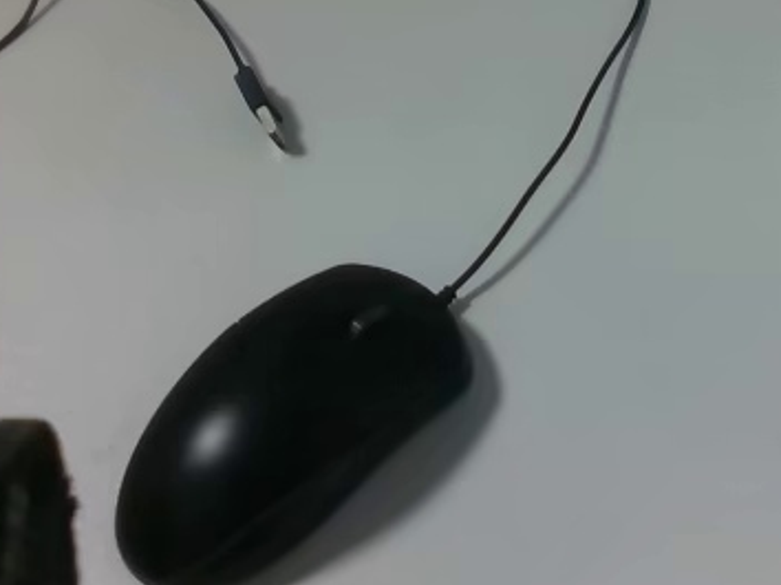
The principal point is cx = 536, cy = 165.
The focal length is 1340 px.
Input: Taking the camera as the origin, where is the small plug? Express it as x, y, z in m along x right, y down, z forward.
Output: (-0.102, -0.028, 0.477)
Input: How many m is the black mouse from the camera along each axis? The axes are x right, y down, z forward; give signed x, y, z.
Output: (-0.064, 0.064, 0.372)
